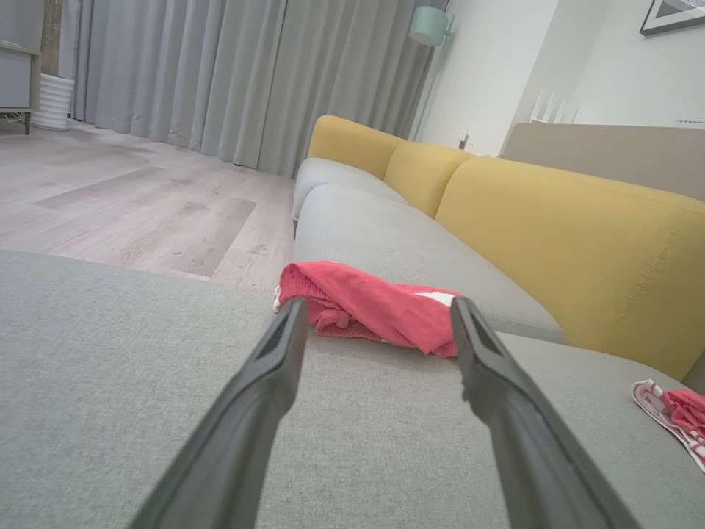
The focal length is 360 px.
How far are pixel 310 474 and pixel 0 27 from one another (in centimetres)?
332.4

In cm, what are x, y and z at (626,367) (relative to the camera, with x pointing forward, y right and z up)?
(53.8, 44.4, -16.7)

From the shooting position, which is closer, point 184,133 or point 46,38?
point 46,38

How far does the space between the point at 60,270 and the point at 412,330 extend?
353mm

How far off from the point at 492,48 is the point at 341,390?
8.548ft

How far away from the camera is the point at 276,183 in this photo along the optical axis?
313.7 cm

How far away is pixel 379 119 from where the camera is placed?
3.553 m

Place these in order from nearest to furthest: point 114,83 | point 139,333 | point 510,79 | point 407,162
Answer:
point 139,333 < point 510,79 < point 407,162 < point 114,83

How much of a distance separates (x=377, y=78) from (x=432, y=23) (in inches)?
28.69

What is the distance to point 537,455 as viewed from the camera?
5.8 cm

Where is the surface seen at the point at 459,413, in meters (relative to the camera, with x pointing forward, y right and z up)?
(0.293, 0.090, -0.126)

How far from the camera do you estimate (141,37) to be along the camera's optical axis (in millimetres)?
3111

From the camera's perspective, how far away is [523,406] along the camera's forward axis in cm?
6.7

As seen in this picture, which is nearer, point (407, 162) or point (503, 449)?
point (503, 449)

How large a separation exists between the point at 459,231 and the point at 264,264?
79.2 centimetres

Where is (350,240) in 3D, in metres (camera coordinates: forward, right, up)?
(0.821, -0.003, 0.054)

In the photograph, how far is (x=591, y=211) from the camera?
0.824 meters

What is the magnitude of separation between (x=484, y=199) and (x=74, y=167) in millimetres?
2067

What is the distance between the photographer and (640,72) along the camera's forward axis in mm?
1418

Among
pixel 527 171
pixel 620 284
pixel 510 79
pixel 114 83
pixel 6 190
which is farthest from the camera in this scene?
pixel 114 83

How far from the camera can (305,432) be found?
23.8 cm

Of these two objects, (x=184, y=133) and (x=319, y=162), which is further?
(x=184, y=133)

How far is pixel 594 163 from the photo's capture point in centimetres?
123.8
